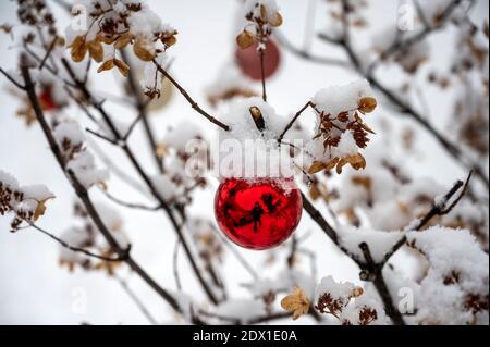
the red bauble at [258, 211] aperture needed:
2.4 in
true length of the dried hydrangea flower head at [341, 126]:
2.5 in
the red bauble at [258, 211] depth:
15.6 in
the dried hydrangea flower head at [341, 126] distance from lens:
15.7 in
